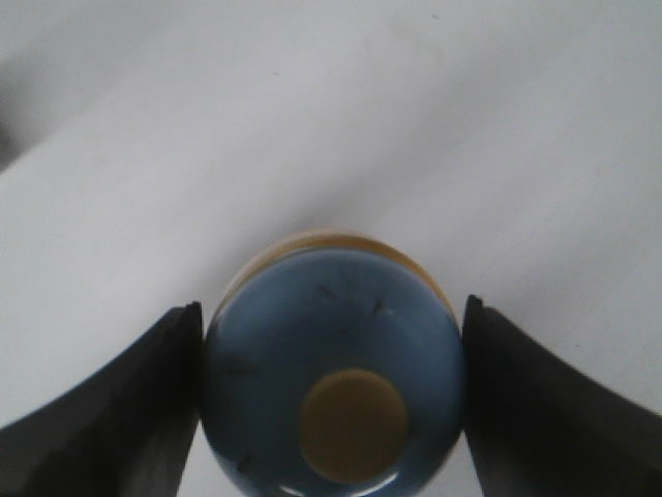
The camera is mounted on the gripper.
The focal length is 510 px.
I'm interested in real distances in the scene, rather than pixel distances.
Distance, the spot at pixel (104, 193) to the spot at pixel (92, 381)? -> about 0.15 m
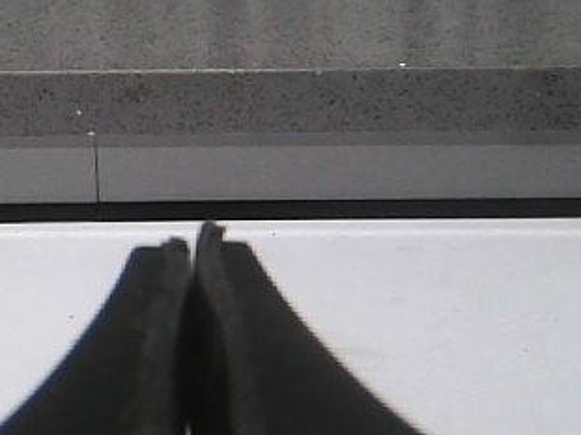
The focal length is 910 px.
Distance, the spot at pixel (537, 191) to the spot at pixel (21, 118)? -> about 0.30 m
